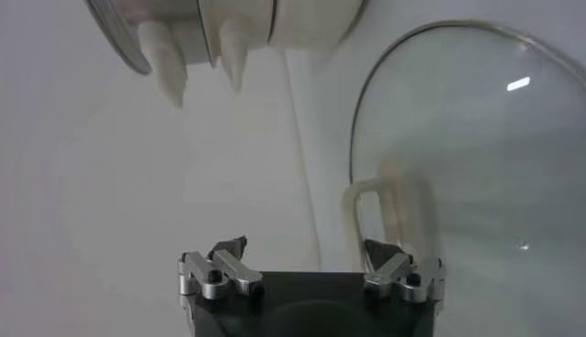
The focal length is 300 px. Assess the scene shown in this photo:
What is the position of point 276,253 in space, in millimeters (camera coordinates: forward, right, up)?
(607, -35, -168)

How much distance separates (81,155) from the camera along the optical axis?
53.8cm

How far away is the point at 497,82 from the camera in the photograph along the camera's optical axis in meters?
0.172

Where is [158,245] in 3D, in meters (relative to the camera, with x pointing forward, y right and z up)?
(0.564, -0.255, -0.143)

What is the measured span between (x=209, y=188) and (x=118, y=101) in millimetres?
228

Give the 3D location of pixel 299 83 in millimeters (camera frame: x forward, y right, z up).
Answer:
(524, 9, 149)

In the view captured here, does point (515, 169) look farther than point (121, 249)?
No

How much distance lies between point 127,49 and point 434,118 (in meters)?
0.246

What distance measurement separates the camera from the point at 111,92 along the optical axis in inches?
21.52

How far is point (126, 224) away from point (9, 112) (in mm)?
273

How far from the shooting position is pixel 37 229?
1.718 feet

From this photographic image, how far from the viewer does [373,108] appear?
30.7 cm

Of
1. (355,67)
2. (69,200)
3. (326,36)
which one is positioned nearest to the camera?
(326,36)

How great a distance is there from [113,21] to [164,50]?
37mm

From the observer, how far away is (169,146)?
1.865ft

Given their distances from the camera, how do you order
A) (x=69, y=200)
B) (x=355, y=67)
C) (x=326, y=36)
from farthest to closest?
1. (x=69, y=200)
2. (x=355, y=67)
3. (x=326, y=36)

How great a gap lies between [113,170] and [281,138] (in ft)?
1.043

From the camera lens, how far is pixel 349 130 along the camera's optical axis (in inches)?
14.65

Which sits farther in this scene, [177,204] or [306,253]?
[306,253]

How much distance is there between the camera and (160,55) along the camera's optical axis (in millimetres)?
233

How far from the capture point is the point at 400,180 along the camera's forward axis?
0.284m

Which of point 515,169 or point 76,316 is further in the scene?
point 76,316

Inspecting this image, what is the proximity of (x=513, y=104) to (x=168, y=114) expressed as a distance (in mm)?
544
